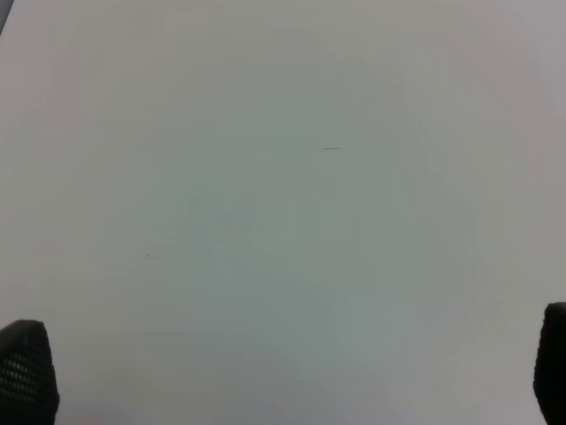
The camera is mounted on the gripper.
(1) Camera-wise, the spot at pixel (223, 209) or the spot at pixel (90, 92), which is closer? Answer in a sentence.
Solution: Measured from the camera, the closer of the spot at pixel (223, 209) and the spot at pixel (90, 92) is the spot at pixel (223, 209).
(2) Range to the spot at pixel (276, 101) in meters? Answer in a sentence.
Solution: From the viewpoint of this photo, the spot at pixel (276, 101) is 0.483 m away.
(3) Assess if the spot at pixel (512, 300) is at a larger distance from the camera than the spot at pixel (555, 45). True or false?
Solution: False.
(4) depth from camera for the spot at pixel (441, 69)
(in meters) Answer in a sentence.
Solution: Judging by eye, the spot at pixel (441, 69) is 0.498 m from the camera.
(5) What distance separates the spot at pixel (185, 21) from the camera in meters? Answer in a sentence.
Solution: The camera depth at the spot at pixel (185, 21) is 0.538 m.
(6) how far is it the spot at pixel (276, 101) to the spot at pixel (90, 92)
(in meters) Answer in a sentence.
Solution: A straight line from the spot at pixel (276, 101) to the spot at pixel (90, 92) would be 0.155 m long.
